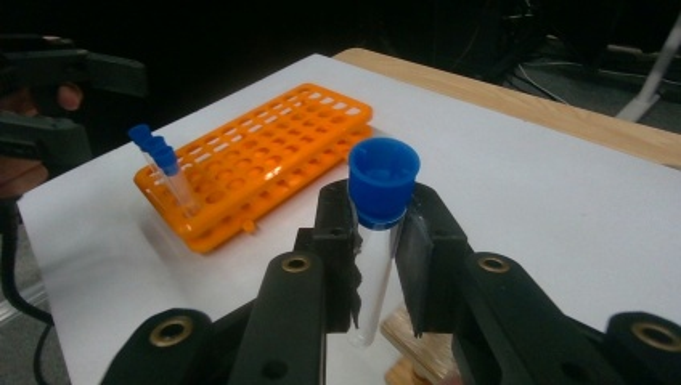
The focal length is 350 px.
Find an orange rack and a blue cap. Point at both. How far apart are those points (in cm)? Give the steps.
Orange rack: pixel (259, 158), depth ≈ 35.0 cm
Blue cap: pixel (384, 159), depth ≈ 7.2 cm
Difference in the image plane ≈ 9.4 cm
Depth difference = 35.0 - 7.2 = 27.8 cm
Total distance = √(difference in the image plane² + depth difference²) = √(9.4² + 27.8²) = 29.3 cm
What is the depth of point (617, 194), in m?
0.319
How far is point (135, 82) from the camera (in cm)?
26.5
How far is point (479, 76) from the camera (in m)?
1.607
